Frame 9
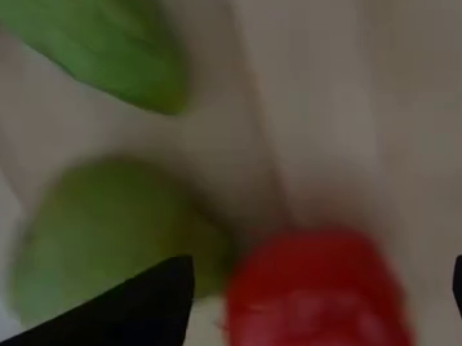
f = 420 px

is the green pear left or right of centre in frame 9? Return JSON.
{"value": "left"}
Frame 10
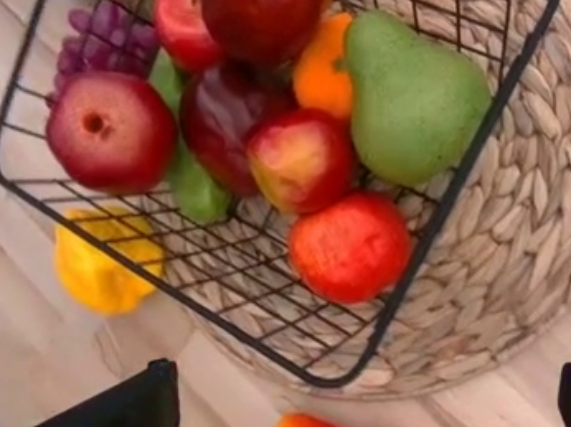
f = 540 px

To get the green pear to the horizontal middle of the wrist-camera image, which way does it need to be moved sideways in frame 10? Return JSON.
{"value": "left"}
